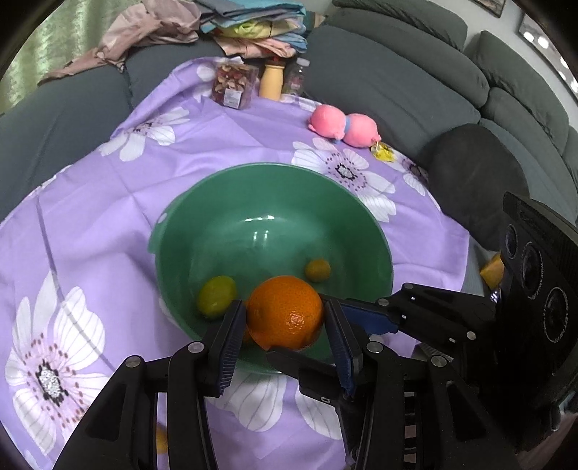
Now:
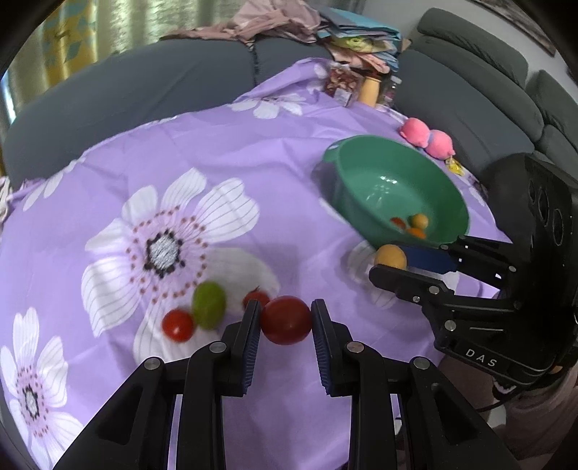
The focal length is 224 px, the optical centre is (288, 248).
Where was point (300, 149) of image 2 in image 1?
[153, 205]
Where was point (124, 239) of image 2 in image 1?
[22, 372]
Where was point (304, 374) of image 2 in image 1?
out of view
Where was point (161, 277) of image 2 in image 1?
[58, 405]
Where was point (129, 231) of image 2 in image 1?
[21, 364]
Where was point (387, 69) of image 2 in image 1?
[291, 52]
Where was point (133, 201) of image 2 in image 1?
[18, 323]
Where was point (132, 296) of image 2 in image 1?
[49, 423]
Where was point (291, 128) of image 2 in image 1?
[153, 168]
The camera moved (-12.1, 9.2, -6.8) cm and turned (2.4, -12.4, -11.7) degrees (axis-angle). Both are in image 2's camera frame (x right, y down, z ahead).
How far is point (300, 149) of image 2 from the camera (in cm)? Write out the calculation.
Same point in image 1: (153, 205)
Lens distortion: too large to triangulate
Estimated depth ≈ 34.9 cm
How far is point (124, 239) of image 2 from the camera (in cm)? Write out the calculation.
Same point in image 1: (22, 372)
Lens distortion: too large to triangulate
Estimated depth ≈ 19.5 cm
